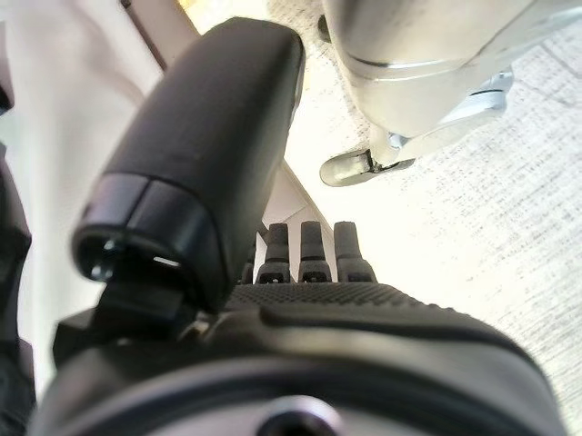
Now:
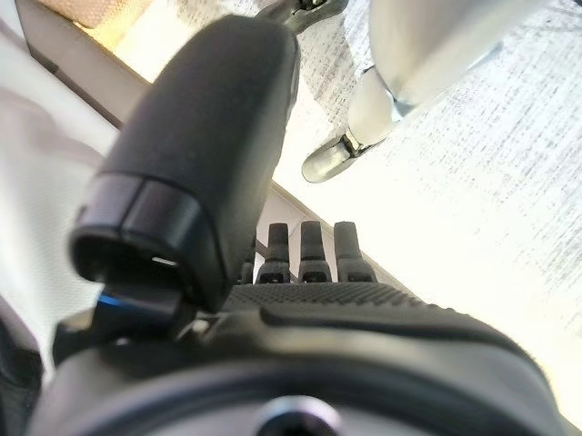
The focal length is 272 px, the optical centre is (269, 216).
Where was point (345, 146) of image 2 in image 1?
[367, 159]
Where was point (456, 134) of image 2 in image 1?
[478, 181]
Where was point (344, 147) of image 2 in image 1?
[366, 160]
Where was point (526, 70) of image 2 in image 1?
[564, 140]
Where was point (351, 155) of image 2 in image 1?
[370, 170]
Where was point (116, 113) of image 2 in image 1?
[165, 56]
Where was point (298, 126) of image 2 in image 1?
[329, 128]
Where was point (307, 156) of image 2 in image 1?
[330, 158]
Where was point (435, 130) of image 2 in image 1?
[458, 170]
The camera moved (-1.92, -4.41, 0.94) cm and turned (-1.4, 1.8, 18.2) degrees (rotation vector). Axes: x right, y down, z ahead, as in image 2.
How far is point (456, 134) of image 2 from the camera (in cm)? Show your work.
In image 1: (478, 181)
Lens distortion: small
Corrected for the turn = (478, 181) rotated by (1.4, -1.8, -18.2) degrees = (444, 114)
Shift in y = 114 - 134 = -20 px
Pixels from centre = 114 - 216 = -102 px
Depth = (focal length * move down - pixels from centre * move ahead) / shift = (272 * (-4.41) - (-102) * 0.94) / (-20) = (-1199.52 - (-95.88)) / (-20) = -1103.64 / (-20) = 55.2 cm
